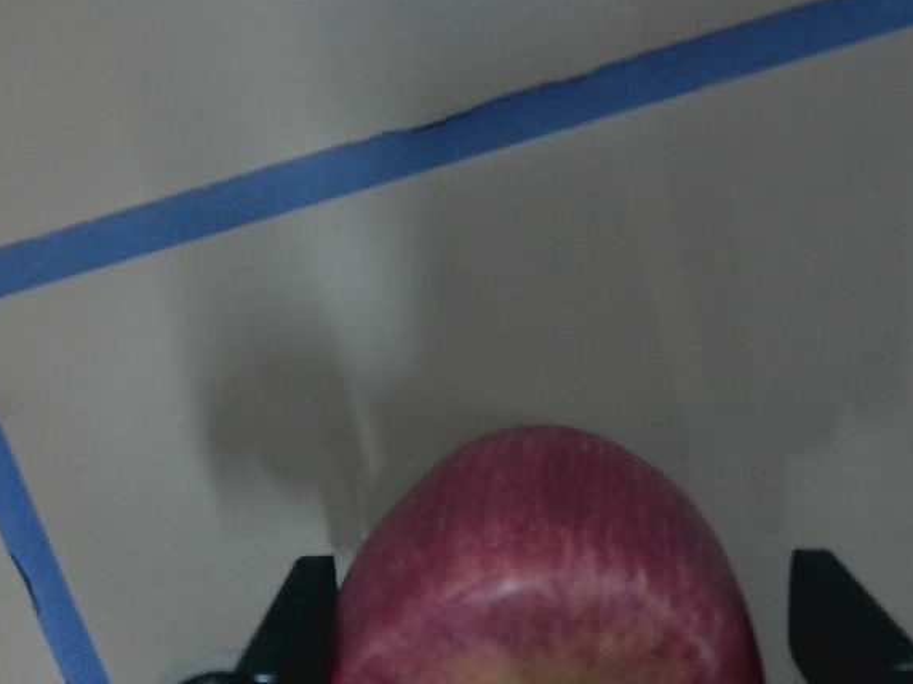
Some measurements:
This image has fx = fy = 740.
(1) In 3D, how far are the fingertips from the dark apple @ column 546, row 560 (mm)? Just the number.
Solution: 39
